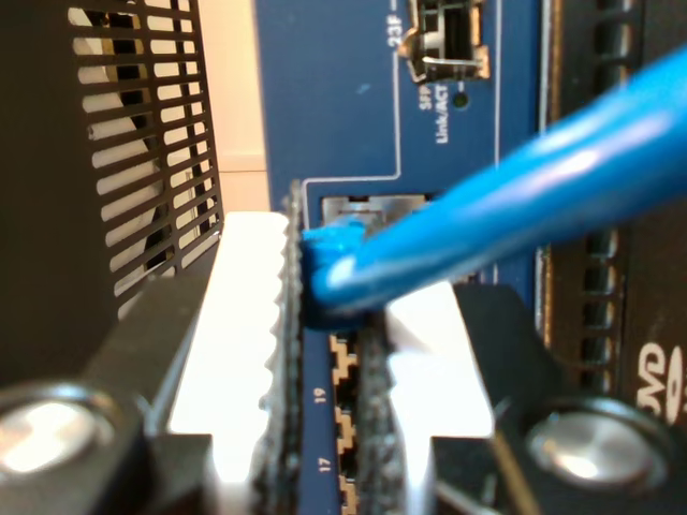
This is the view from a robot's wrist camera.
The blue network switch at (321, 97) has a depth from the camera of 11 cm.
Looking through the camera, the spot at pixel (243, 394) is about 7 cm away.
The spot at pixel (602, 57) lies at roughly 9 cm from the camera.
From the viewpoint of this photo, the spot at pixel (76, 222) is 33 cm away.
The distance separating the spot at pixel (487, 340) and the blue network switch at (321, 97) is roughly 5 cm.
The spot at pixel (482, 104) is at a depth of 10 cm.
